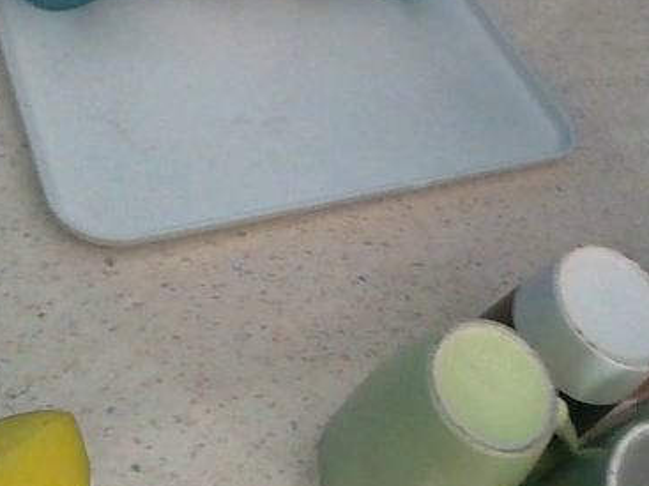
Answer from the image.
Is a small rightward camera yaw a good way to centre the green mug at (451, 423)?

yes

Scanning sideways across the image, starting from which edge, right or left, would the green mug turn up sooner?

right

